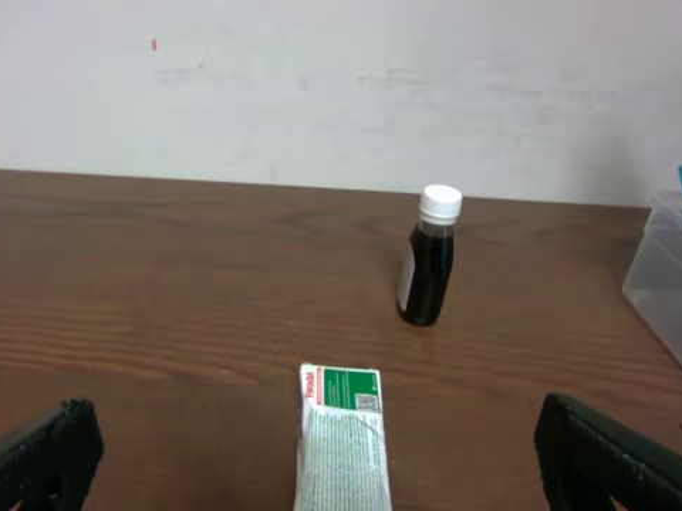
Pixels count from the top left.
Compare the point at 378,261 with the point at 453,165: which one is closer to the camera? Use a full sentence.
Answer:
Comparing the point at 378,261 with the point at 453,165, the nearer to the camera is the point at 378,261.
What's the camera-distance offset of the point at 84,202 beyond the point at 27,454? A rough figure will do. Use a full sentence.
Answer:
With the point at 27,454 set to zero depth, the point at 84,202 sits at 47 centimetres.
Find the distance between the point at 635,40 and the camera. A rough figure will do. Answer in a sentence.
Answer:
The distance between the camera and the point at 635,40 comes out to 54 centimetres.
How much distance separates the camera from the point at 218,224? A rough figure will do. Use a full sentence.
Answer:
Measured from the camera, the point at 218,224 is 51 centimetres away.
